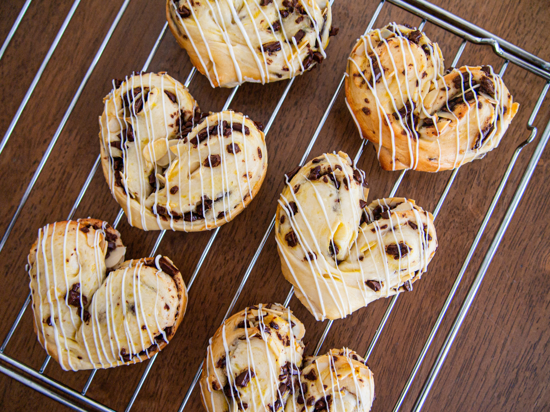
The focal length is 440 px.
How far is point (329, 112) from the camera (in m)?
0.279
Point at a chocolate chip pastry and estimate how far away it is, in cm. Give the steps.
Position in the image: (423, 103)
Edges: (348, 63), (499, 140)
Span in pixels = √((499 − 348)² + (140 − 63)²) = 169 px
True span ≈ 9.8 cm
Distance = focal length × true span / span in pixels = 440 × 9.8 / 169 = 25.5 cm
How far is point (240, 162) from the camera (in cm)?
24.1
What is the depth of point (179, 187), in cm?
24.1
